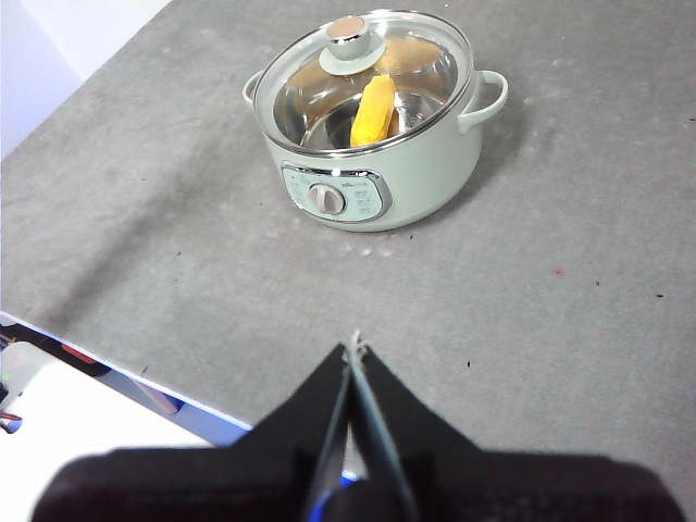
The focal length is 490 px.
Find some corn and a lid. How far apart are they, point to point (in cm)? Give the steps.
Corn: pixel (375, 109), depth: about 51.4 cm
Lid: pixel (375, 82), depth: about 52.7 cm
Difference in the image plane: about 3.3 cm
Depth difference = 52.7 - 51.4 = 1.3 cm
Total distance = sqrt(difference in the image plane^2 + depth difference^2) = sqrt(3.3^2 + 1.3^2) = 3.5 cm
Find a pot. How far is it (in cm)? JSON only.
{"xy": [375, 179], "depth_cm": 48.0}
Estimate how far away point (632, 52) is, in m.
0.640
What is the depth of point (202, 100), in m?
0.811
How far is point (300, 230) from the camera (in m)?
0.603
